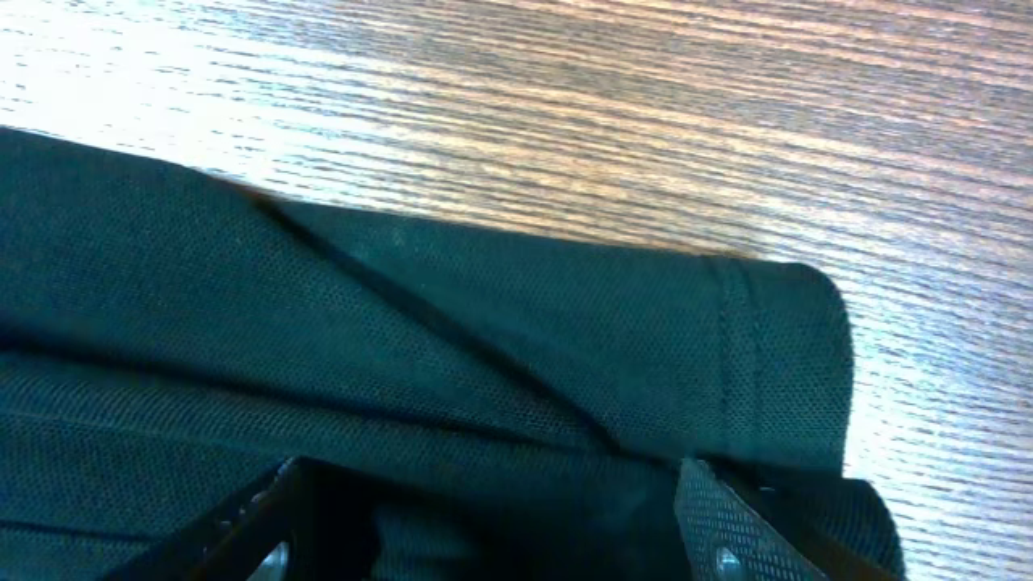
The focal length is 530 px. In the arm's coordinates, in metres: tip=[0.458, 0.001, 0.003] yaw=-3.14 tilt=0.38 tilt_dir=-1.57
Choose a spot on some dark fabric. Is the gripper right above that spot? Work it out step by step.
Dark fabric: pixel (504, 368)
Spot straight below the gripper: (510, 475)
Error right in the picture ~ -0.001 m
Error up in the picture ~ 0.020 m
Picture right, in the arm's axes = (cos(yaw), sin(yaw)) = (cos(-3.14), sin(-3.14)) = (-1.000, -0.002)
Picture up, in the arm's axes = (-sin(yaw), cos(yaw)) = (0.002, -1.000)
Move = error right * picture right + error up * picture up = -0.001 * (-1.000, -0.002) + 0.020 * (0.002, -1.000) = (0.001, -0.020) m
Target = tip + move = (0.458, 0.001) + (0.001, -0.020) = (0.459, -0.019) m
Length of the move = sqrt(0.001**2 + (-0.020)**2) = 0.02002 m
Lined up (within 0.02 m)? 0.02002 >= 0.02, so no
